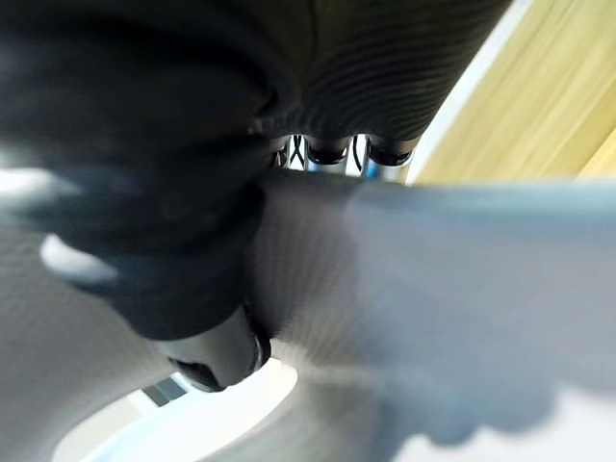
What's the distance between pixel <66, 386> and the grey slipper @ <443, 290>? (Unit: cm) 8.5 cm
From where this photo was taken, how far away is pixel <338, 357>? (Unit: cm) 8.5 cm
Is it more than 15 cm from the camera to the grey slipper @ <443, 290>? no
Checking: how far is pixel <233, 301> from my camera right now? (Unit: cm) 7.1 cm
